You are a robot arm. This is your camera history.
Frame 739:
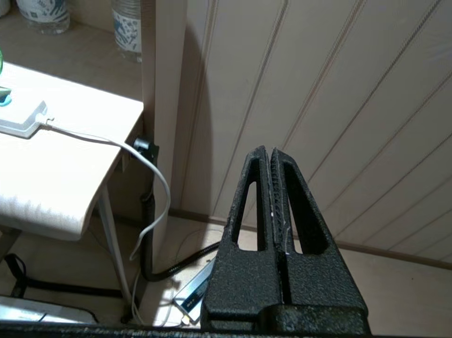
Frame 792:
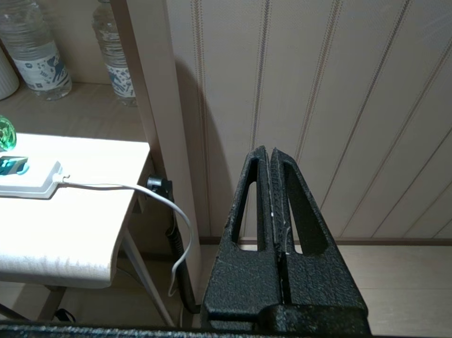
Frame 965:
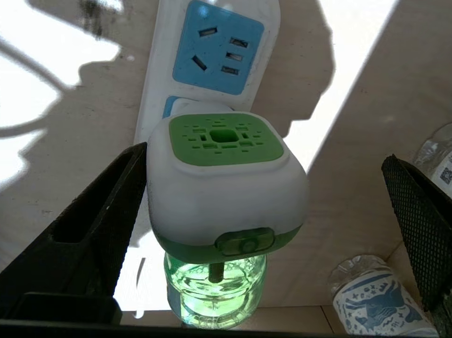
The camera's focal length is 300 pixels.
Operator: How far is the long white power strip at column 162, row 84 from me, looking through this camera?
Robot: Estimated at 6.4 inches.
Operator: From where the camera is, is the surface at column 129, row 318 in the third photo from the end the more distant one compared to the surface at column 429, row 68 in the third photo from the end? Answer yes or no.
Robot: yes
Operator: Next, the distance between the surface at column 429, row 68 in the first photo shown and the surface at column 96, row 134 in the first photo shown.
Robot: About 23.9 inches apart.
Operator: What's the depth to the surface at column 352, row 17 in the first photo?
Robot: The surface at column 352, row 17 in the first photo sits about 20.6 inches away.
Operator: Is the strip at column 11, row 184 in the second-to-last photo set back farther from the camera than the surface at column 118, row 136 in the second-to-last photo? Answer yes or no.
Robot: no
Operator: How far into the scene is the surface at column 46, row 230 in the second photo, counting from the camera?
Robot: Somewhere near 15.4 inches.
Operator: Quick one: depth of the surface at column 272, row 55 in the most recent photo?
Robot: The depth is 6.7 inches.
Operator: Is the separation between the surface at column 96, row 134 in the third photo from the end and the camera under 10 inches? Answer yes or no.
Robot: no
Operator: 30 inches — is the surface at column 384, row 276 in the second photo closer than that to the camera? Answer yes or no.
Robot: no
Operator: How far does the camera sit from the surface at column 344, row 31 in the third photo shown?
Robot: 6.8 inches, roughly.
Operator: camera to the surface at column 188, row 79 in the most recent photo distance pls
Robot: That's 6.0 inches.
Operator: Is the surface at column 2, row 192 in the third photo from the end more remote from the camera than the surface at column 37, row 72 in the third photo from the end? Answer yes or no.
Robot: no
